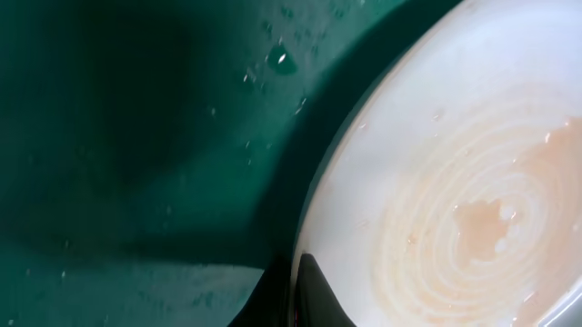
Please give distance of pixel (103,119) from the wet tray floor at (137,136). In centimeters, please. Reply in plain English. The direct distance between pixel (103,119) and the wet tray floor at (137,136) works out to 0.8cm.
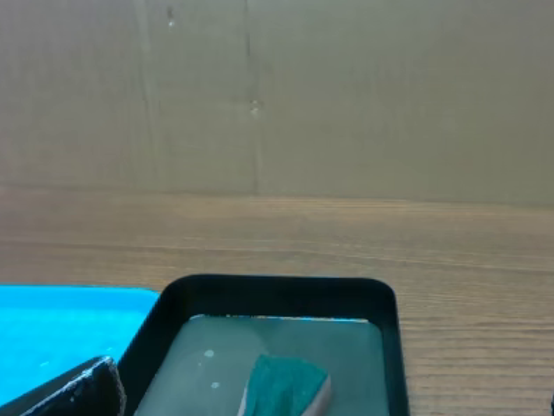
Please give distance of the sponge at (270,406) from the black tray at (339,399). In centimeters, please. Reply in plain English. The direct distance between the sponge at (270,406) and the black tray at (339,399) works out to 6.0cm.
